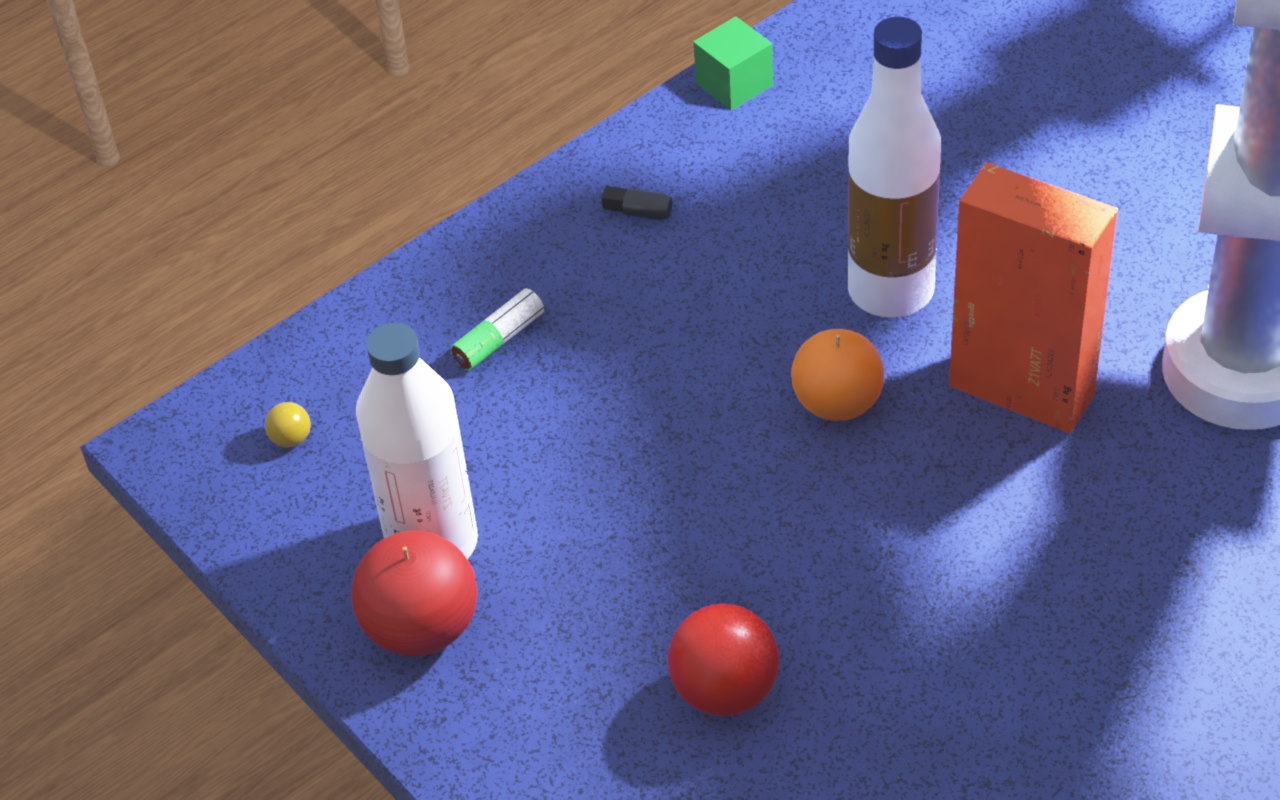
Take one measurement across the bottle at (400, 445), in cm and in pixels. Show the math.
Physical size ~ 5.8 cm
Opposite edges: (365, 452), (459, 434)
Size in the image = sqrt((459 - 365)**2 + (452 - 434)**2) = 96 px
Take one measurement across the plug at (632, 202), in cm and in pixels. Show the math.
Physical size ~ 5.1 cm
Opposite edges: (601, 198), (671, 208)
Size in the image = sqrt((671 - 601)**2 + (208 - 198)**2) = 71 px
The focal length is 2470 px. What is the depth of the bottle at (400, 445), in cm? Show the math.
Depth = focal length * physical size / size in the image = 2470 * 5.8 / 96 = 149.2 cm
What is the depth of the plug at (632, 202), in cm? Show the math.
Depth = focal length * physical size / size in the image = 2470 * 5.1 / 71 = 177.4 cm
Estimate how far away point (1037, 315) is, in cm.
155.8
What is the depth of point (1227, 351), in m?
1.594
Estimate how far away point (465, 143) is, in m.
3.041
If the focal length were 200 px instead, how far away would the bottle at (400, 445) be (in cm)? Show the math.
Depth = focal length * physical size / size in the image = 200 * 5.8 / 96 = 12.1 cm
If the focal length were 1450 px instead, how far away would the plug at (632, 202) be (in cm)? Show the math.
Depth = focal length * physical size / size in the image = 1450 * 5.1 / 71 = 104.2 cm
